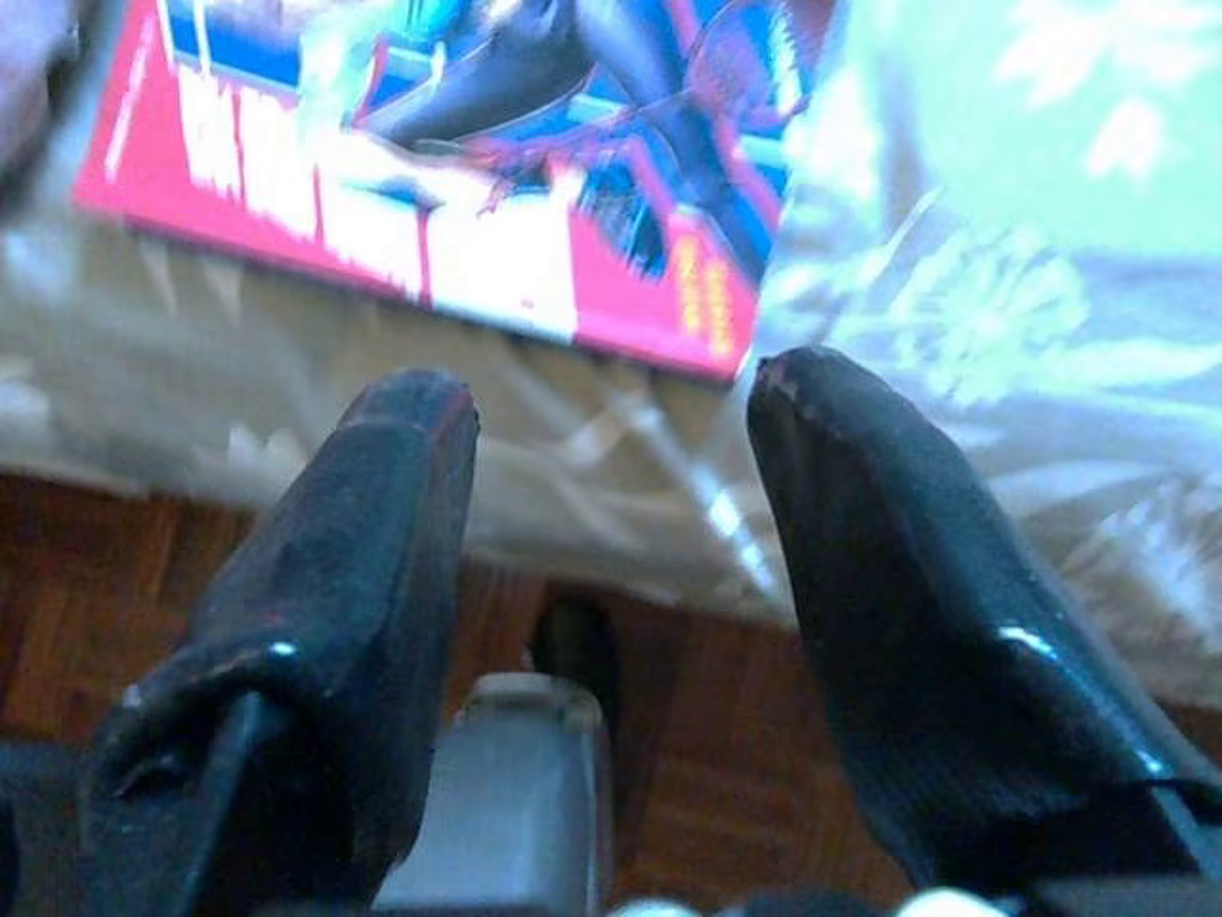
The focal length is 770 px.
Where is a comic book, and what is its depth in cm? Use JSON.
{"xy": [558, 170], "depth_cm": 22.1}
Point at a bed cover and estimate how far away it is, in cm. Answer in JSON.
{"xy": [1003, 228], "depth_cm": 24.1}
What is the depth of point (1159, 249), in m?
0.239
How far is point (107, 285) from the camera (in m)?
0.253
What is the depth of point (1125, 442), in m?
0.237
